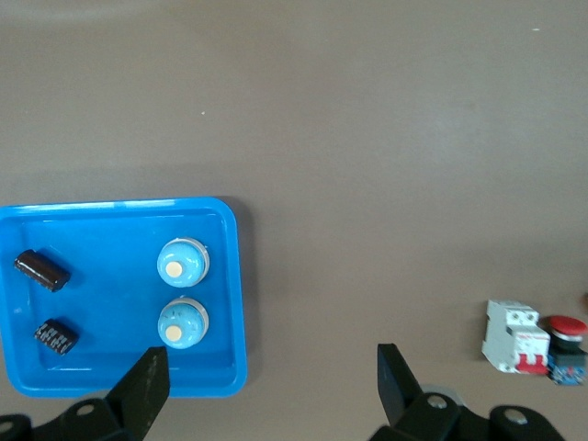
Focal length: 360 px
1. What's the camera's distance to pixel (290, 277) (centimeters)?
46.7 cm
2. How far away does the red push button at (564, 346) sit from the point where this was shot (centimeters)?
43.1 cm
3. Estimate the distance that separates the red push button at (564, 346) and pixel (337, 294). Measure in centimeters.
28.2 cm
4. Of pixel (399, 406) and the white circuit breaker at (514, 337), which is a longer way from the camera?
the white circuit breaker at (514, 337)
